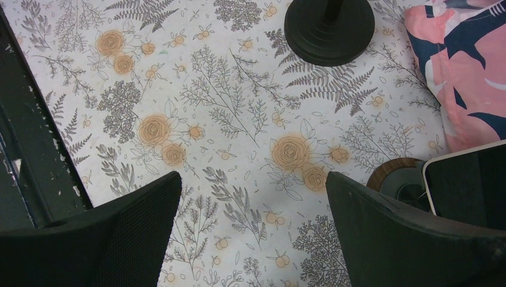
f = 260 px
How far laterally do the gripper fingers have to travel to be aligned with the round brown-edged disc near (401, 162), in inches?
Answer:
6.4 inches right
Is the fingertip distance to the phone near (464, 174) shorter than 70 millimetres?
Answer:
No
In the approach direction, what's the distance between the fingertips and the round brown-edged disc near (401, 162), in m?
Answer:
0.087 metres
